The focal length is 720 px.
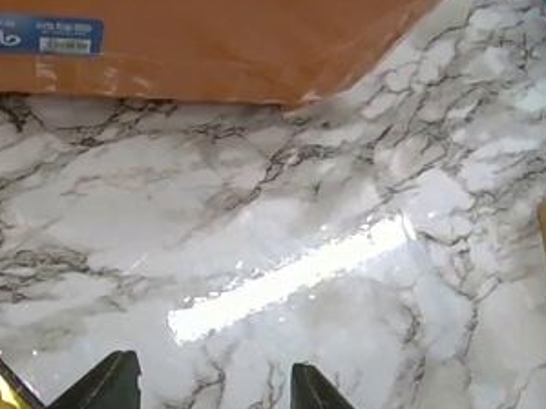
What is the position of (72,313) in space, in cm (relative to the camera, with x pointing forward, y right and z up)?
(30.4, -8.7, -4.7)

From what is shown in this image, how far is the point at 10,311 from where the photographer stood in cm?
29.6

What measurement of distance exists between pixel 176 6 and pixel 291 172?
0.128 metres

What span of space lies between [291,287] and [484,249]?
0.112m

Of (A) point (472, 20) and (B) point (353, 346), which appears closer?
(B) point (353, 346)

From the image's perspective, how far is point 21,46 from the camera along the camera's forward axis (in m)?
0.266

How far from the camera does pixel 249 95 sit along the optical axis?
33.0 centimetres

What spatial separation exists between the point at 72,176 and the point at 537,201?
9.79 inches

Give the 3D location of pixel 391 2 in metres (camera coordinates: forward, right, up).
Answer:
(0.262, 0.041, 0.070)

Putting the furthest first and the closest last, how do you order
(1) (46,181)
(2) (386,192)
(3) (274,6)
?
(2) (386,192) → (1) (46,181) → (3) (274,6)

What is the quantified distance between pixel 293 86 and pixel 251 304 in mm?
100

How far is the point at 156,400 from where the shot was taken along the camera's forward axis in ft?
0.989

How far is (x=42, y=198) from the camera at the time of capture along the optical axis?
318 millimetres

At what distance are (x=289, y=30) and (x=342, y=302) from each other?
0.441 ft

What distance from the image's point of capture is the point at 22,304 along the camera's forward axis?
0.299m

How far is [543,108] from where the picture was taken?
425mm

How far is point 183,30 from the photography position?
26.7 cm

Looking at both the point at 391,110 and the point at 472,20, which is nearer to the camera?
the point at 391,110

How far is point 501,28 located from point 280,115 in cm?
15.6

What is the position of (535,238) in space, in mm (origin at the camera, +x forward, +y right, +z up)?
(393, 142, -19)

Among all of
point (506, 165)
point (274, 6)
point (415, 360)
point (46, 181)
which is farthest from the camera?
point (506, 165)

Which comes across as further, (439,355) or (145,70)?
(439,355)

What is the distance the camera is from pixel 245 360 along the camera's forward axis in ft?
1.049
